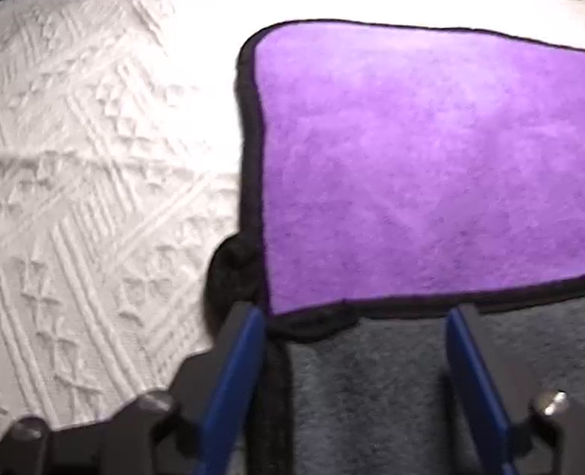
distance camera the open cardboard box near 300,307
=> open cardboard box not found
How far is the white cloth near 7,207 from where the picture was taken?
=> about 166 mm
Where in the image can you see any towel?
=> 473,155
